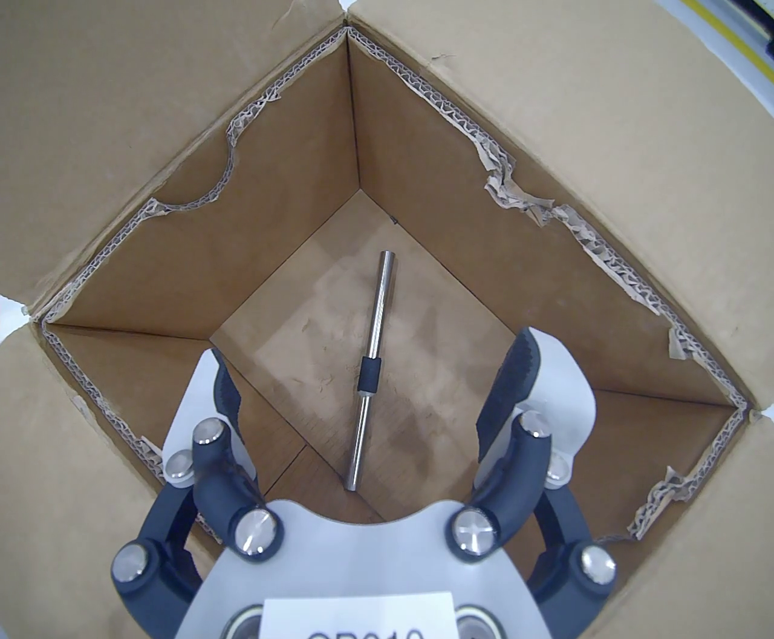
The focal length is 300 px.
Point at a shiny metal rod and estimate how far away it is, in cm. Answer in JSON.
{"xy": [385, 260], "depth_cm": 29.2}
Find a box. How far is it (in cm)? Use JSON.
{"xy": [230, 167], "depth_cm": 17.4}
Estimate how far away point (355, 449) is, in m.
0.276
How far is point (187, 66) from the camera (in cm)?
13.1
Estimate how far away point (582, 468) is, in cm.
20.6
